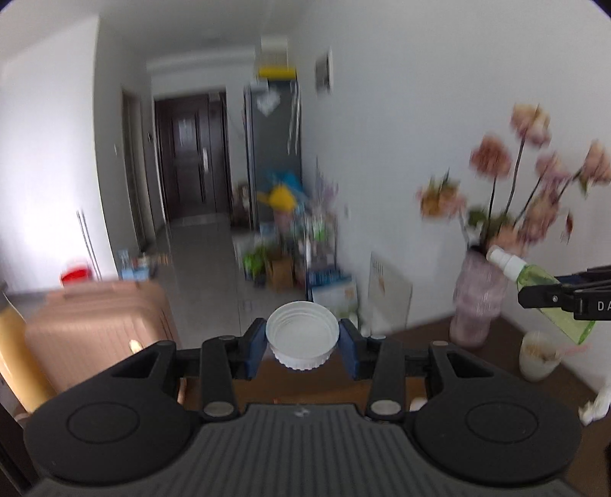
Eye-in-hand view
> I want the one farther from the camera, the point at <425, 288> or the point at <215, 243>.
the point at <215, 243>
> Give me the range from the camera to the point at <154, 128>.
3.64 m
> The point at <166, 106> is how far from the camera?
3.57 m
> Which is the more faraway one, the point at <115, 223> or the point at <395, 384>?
the point at <115, 223>
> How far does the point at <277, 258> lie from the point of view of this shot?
2.33 m
